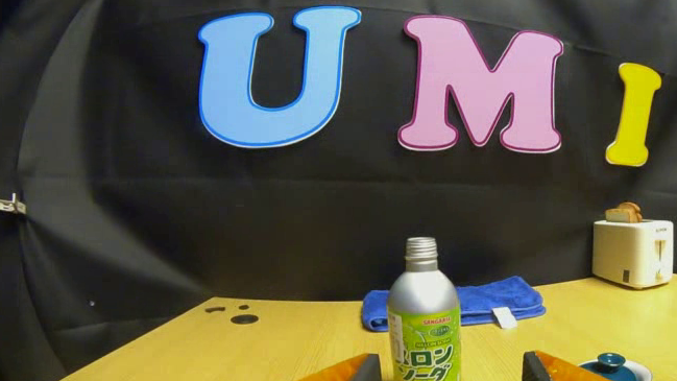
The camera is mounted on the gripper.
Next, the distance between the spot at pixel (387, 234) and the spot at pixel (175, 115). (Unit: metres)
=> About 0.519 m apart.
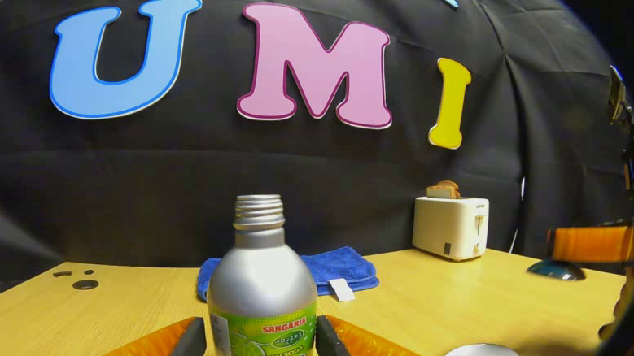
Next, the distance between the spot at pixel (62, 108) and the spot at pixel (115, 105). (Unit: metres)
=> About 0.122 m apart.
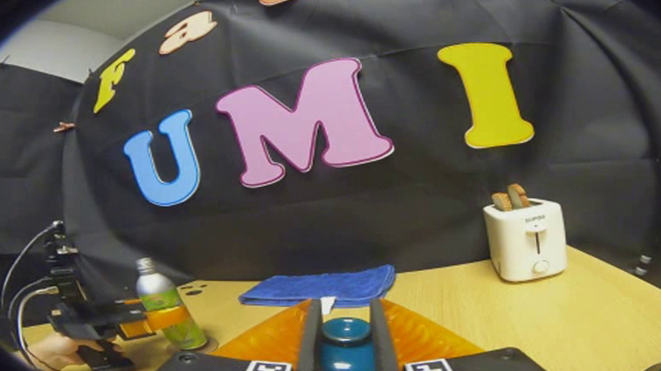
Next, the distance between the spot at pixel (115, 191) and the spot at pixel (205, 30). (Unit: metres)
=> About 0.682 m apart.
